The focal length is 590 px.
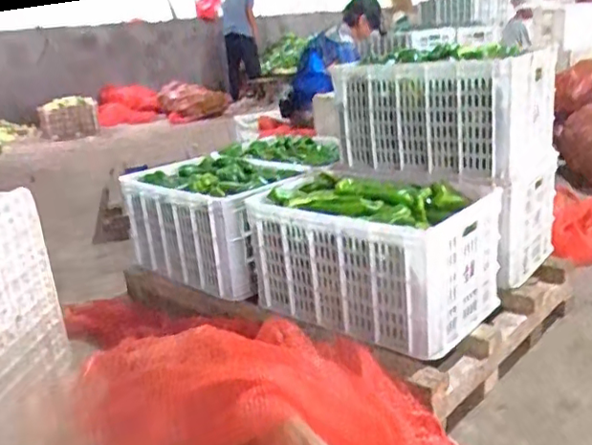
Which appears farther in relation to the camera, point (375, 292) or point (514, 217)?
point (514, 217)

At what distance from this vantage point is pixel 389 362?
120.2 cm

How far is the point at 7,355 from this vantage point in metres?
1.204

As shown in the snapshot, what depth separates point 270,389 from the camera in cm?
88.6

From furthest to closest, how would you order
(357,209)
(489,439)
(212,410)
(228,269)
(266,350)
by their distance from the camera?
(228,269), (357,209), (489,439), (266,350), (212,410)

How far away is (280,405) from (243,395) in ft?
0.190

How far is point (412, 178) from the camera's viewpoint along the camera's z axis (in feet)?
5.044

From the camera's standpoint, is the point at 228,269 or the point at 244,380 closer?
the point at 244,380

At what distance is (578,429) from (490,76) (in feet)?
2.545

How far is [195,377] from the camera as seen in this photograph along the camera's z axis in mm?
949

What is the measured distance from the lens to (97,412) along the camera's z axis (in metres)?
0.992

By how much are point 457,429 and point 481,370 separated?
0.142 metres

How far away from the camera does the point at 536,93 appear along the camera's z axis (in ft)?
4.736

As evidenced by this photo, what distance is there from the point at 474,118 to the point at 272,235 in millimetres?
568

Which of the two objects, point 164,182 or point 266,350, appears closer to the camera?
point 266,350

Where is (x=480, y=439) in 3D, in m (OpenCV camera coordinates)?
(0.362, 0.426, 1.165)

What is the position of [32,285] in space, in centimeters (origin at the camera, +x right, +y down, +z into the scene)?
(-59.8, 14.3, 132.3)

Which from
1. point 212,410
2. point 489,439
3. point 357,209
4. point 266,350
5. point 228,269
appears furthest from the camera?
point 228,269

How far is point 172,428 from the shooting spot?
0.925 metres

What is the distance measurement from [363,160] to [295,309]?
0.506 metres

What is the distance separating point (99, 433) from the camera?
0.949 meters

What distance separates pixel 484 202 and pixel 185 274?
0.888 m

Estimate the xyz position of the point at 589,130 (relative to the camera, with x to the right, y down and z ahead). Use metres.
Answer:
(1.307, -0.409, 2.631)
